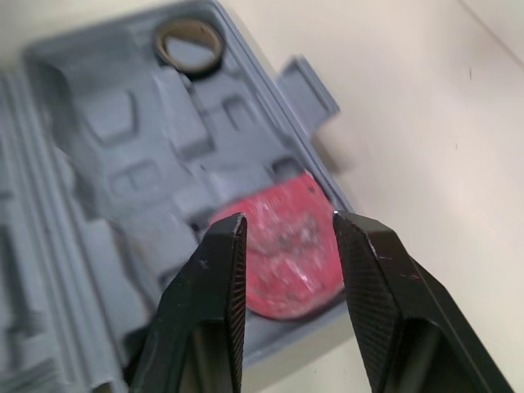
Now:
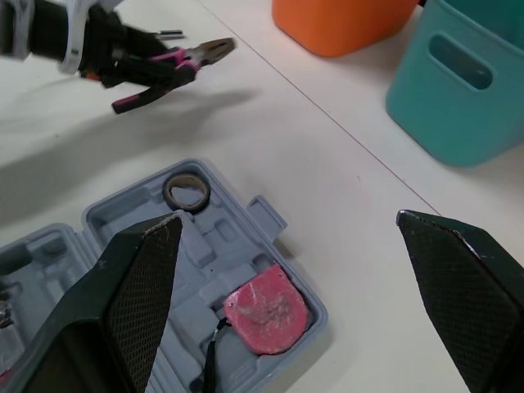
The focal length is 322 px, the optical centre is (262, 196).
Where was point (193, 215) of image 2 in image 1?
[192, 83]
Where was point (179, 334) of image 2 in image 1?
[129, 254]
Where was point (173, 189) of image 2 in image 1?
[169, 40]
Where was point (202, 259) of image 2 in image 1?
[190, 146]
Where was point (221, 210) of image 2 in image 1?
[237, 82]
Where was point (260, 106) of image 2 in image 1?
out of view
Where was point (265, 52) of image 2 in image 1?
out of view
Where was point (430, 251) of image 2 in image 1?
on the gripper
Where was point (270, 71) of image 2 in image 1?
out of view
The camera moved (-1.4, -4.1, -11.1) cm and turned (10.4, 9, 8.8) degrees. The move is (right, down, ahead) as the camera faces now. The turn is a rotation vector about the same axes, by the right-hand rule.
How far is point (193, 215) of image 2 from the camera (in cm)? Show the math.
Same point in image 1: (192, 83)
Lens distortion: small
Without the rotation = (192, 83) rotated by (-10.4, -9, -8.8) degrees = (129, 157)
Disparity in x = 129 − 193 = -64 px
Pixels from centre = 129 − 262 = -133 px
Depth = (focal length × move right − pixels from centre × move ahead) ÷ disparity = (322 × (-1.4) − (-133) × (-11.1)) ÷ (-64) = (-450.8 − 1476.3) ÷ (-64) = -1927.1 ÷ (-64) = 30.1 cm
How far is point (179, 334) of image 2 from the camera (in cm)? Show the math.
Same point in image 1: (129, 254)
Lens distortion: small
Without the rotation = (129, 254) rotated by (-10.4, -9, -8.8) degrees = (72, 352)
Disparity in x = 72 − 179 = -107 px
Pixels from centre = 72 − 262 = -190 px
Depth = (focal length × move right − pixels from centre × move ahead) ÷ disparity = (322 × (-1.4) − (-190) × (-11.1)) ÷ (-107) = (-450.8 − 2109) ÷ (-107) = -2559.8 ÷ (-107) = 23.9 cm
